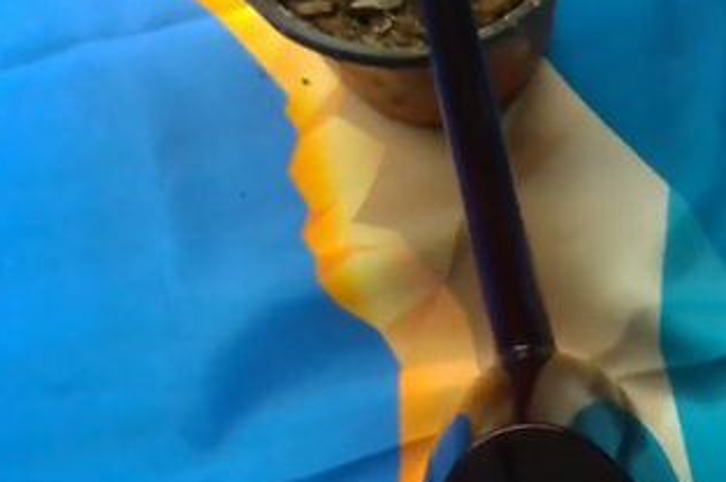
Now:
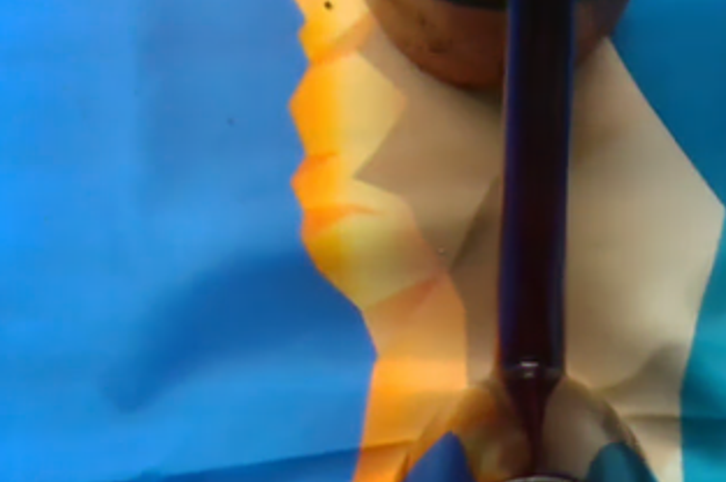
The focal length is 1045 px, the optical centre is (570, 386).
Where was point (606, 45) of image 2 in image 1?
[544, 64]
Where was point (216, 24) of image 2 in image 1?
[216, 116]
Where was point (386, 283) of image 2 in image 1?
[396, 305]
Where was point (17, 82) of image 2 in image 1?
[63, 198]
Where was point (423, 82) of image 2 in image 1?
[395, 129]
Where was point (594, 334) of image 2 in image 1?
[576, 313]
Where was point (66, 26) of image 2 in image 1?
[94, 144]
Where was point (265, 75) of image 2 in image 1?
[263, 150]
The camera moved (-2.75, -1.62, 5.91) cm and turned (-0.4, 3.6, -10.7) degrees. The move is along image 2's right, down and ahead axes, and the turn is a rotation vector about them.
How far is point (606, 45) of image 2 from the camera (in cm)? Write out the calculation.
In image 1: (544, 64)
Lens distortion: small
With the camera's turn undone = (544, 64) rotated by (0.4, -3.6, 10.7) degrees = (540, 50)
Shift in x = 540 - 606 = -66 px
Pixels from centre = 540 - 570 = -30 px
Depth = (focal length * move right - pixels from centre * move ahead) / shift = (1045 * (-2.75) - (-30) * 5.91) / (-66) = (-2873.75 - (-177.3)) / (-66) = -2696.45 / (-66) = 40.9 cm
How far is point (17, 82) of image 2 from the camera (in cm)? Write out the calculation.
In image 1: (63, 198)
Lens distortion: small
With the camera's turn undone = (63, 198) rotated by (0.4, -3.6, 10.7) degrees = (25, 84)
Shift in x = 25 - 17 = 8 px, too small to triangulate
Depth ≈ 38.8 cm
